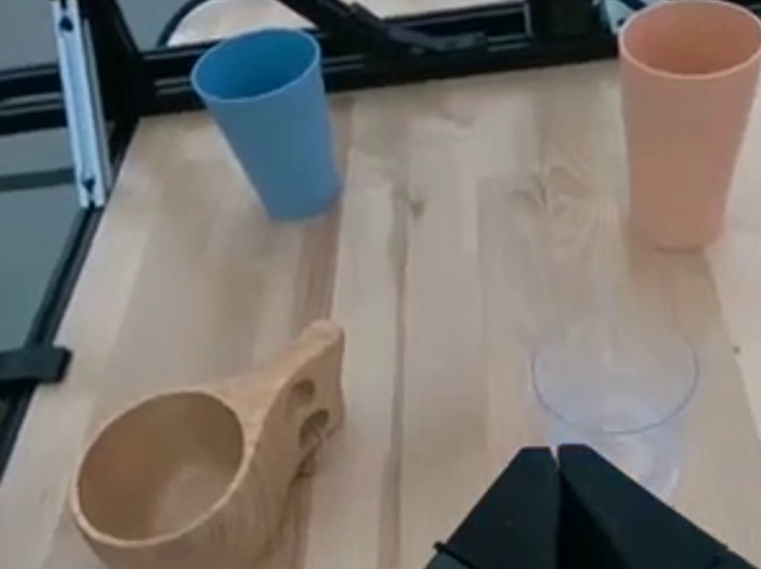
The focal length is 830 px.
<question>Sweeping a ruler's edge bottom-to-top across the picture, which object does it meet first, the blue cup at column 289, row 177 or the orange cup at column 698, row 39?</question>
<answer>the blue cup</answer>
<question>After the blue cup at column 289, row 177 and the orange cup at column 698, row 39 trade places, the blue cup at column 289, row 177 ends up on which side of where it started in the image, left or right?</question>
<answer>right</answer>
<question>Suppose the blue cup at column 289, row 177 is rotated so it points at the orange cup at column 698, row 39. Does it then point left or right in the camera's view?</question>
<answer>right</answer>
<question>A caption banner slides in from one edge of the photo. From which edge, bottom or top, must it come to cover the blue cup at column 289, row 177 before the orange cup at column 698, row 39?</question>
<answer>bottom</answer>
